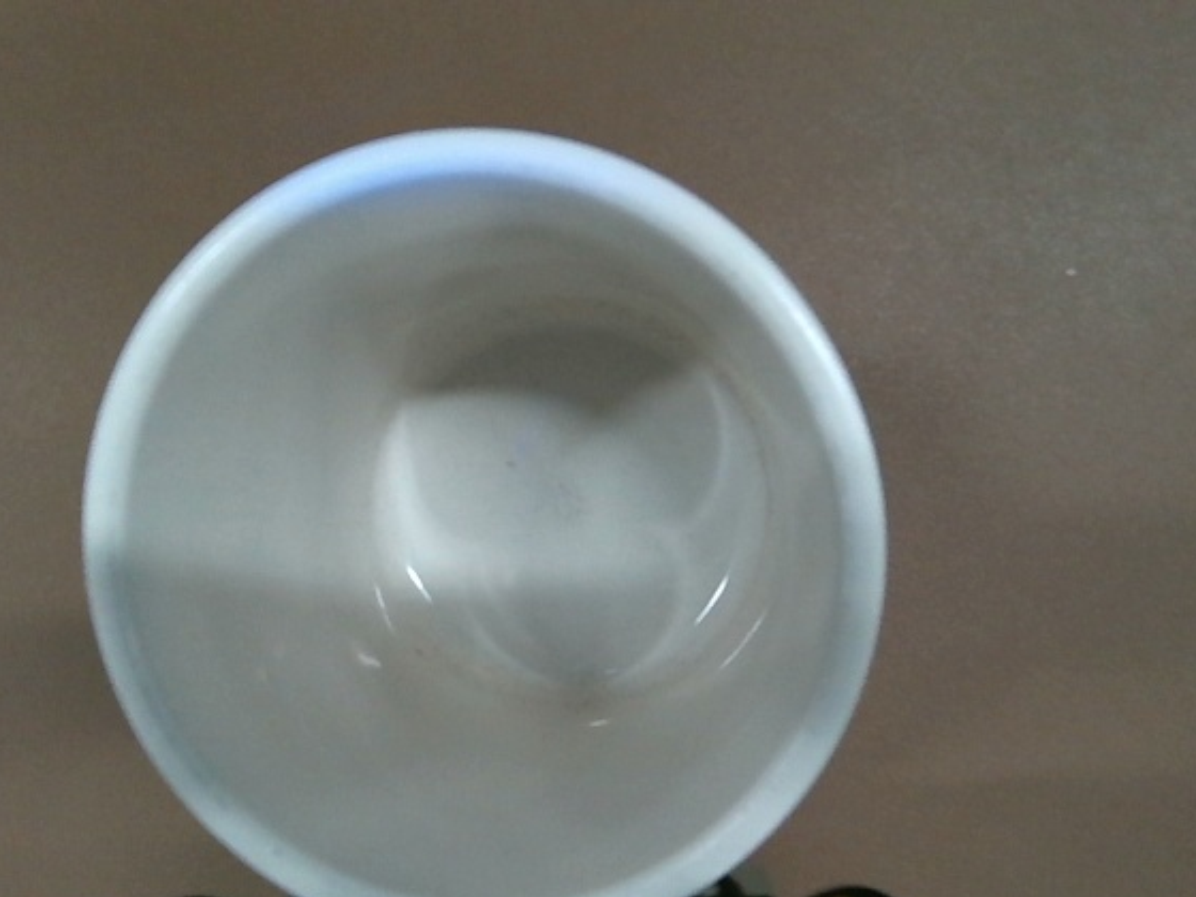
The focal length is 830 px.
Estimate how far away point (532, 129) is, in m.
0.18
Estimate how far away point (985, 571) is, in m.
0.17
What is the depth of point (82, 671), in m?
0.19
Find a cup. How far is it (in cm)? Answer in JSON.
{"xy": [481, 532], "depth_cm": 16.9}
